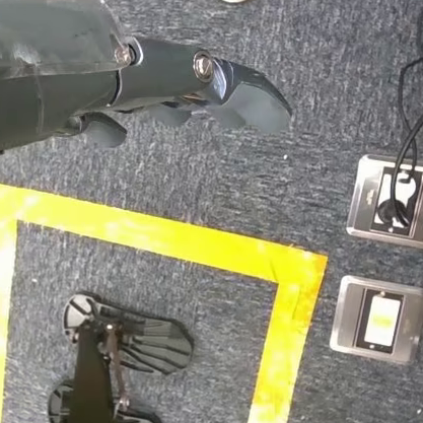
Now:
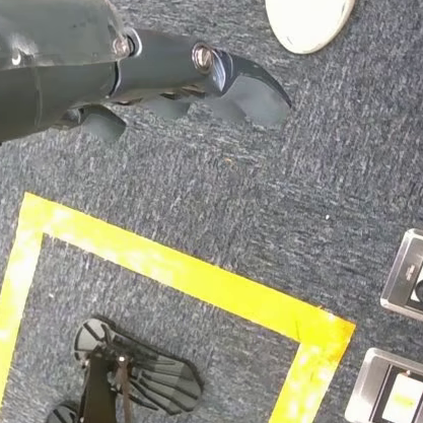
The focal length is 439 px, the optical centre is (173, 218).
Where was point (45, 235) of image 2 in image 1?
[19, 222]
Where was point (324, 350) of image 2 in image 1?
[301, 286]
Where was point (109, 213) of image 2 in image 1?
[77, 189]
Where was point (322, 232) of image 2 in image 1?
[282, 173]
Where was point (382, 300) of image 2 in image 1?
[349, 228]
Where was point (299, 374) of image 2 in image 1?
[282, 314]
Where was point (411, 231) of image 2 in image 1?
[365, 157]
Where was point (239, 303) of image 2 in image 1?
[215, 255]
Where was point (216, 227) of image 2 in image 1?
[182, 185]
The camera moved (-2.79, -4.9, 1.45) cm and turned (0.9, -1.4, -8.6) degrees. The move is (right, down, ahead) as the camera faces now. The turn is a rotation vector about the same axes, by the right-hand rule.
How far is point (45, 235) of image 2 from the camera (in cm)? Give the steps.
In image 1: (19, 222)
Lens distortion: small
With the camera's turn undone = (19, 222) rotated by (-0.9, 1.4, 8.6) degrees = (32, 207)
Parallax in y = 207 − 235 = -28 px
Pixels from centre = 207 − 218 = -11 px
Depth = (focal length × move down − pixels from centre × move ahead) / parallax = (439 × (-4.9) − (-11) × 1.45) / (-28) = (-2151.1 − (-15.95)) / (-28) = -2135.15 / (-28) = 76.3 cm
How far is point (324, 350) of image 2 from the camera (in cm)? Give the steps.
In image 1: (301, 286)
Lens distortion: small
With the camera's turn undone = (301, 286) rotated by (-0.9, 1.4, 8.6) degrees = (301, 313)
Parallax in y = 313 − 350 = -37 px
Pixels from centre = 313 − 218 = 95 px
Depth = (focal length × move down − pixels from centre × move ahead) / parallax = (439 × (-4.9) − 95 × 1.45) / (-37) = (-2151.1 − 137.75) / (-37) = -2288.85 / (-37) = 61.9 cm
